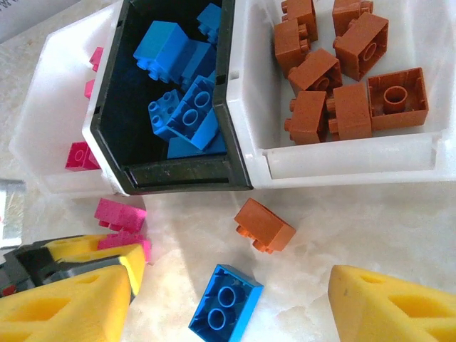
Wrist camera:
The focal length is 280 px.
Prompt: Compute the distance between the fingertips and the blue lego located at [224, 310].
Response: 4.3 inches.

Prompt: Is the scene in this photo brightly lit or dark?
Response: The scene is brightly lit.

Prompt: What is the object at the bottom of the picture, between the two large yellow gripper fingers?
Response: A blue toy brick

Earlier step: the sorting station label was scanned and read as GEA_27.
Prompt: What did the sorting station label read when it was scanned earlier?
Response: GEA_27

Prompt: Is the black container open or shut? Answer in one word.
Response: Open

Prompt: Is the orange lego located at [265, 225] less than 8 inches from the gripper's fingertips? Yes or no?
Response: Yes.

